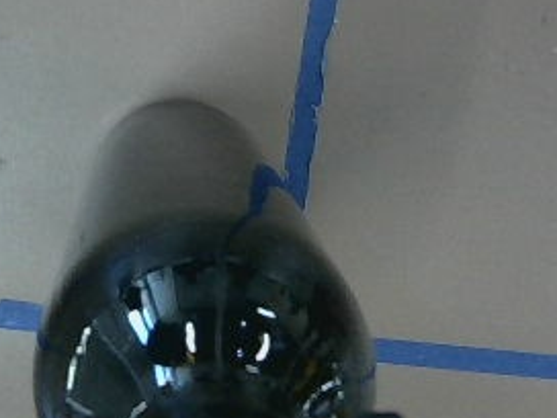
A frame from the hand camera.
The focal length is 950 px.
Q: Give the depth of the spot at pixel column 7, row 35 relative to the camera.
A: Approx. 32.1cm
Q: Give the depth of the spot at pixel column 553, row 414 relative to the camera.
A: Approx. 39.1cm
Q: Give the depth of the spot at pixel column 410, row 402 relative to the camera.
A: Approx. 38.2cm
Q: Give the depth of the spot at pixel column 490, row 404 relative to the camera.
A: Approx. 38.6cm
